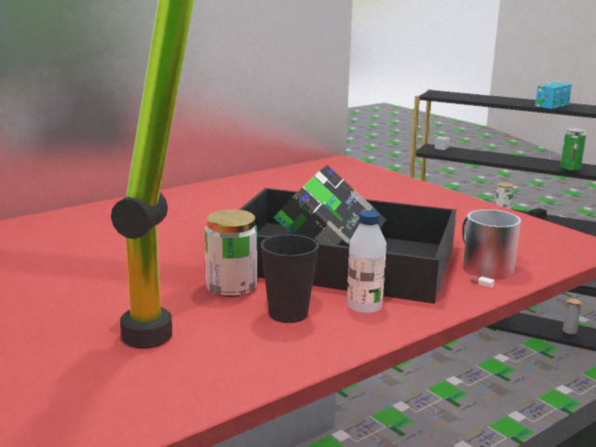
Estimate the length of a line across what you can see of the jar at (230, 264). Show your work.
Real span: about 13.9 cm
Endpoints: (230, 209), (230, 296)
Span in pixels = 296 - 209 = 87 px
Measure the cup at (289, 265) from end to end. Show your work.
Real span: about 13.3 cm
Endpoints: (289, 235), (289, 322)
Span in pixels = 322 - 235 = 87 px
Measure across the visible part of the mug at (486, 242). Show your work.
Real span: about 9.0 cm
Endpoints: (464, 240), (517, 247)
Span in pixels = sqrt((517 - 464)^2 + (247 - 240)^2) = 53 px
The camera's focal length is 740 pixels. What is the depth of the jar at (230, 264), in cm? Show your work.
Distance from the camera = focal length * real span / span in pixels = 740 * 13.9 / 87 = 118.2 cm
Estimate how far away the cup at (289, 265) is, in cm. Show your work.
Distance from the camera = focal length * real span / span in pixels = 740 * 13.3 / 87 = 113.1 cm
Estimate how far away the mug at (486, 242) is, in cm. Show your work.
Distance from the camera = focal length * real span / span in pixels = 740 * 9.0 / 53 = 125.7 cm
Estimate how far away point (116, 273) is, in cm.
126.8
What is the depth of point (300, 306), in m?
1.103
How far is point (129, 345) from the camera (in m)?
1.036
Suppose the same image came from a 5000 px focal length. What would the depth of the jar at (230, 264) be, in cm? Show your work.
Distance from the camera = focal length * real span / span in pixels = 5000 * 13.9 / 87 = 798.9 cm
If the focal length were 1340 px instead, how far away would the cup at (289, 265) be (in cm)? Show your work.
Distance from the camera = focal length * real span / span in pixels = 1340 * 13.3 / 87 = 204.9 cm
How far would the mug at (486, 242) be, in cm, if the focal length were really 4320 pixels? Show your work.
Distance from the camera = focal length * real span / span in pixels = 4320 * 9.0 / 53 = 733.6 cm
